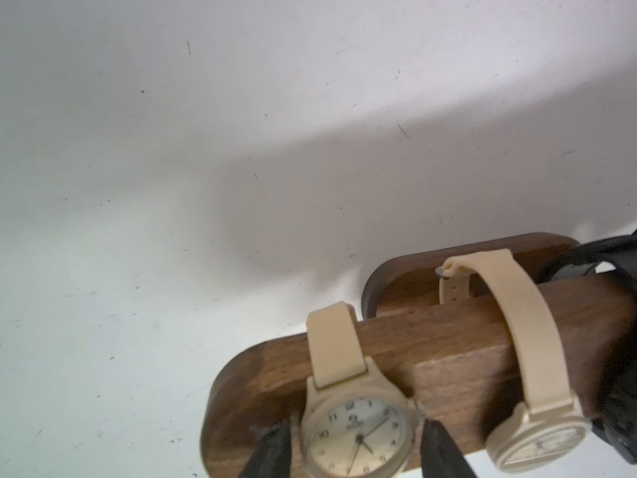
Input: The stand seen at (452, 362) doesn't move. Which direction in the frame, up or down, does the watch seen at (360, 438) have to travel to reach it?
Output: Up.
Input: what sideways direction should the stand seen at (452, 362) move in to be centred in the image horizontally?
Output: Left.
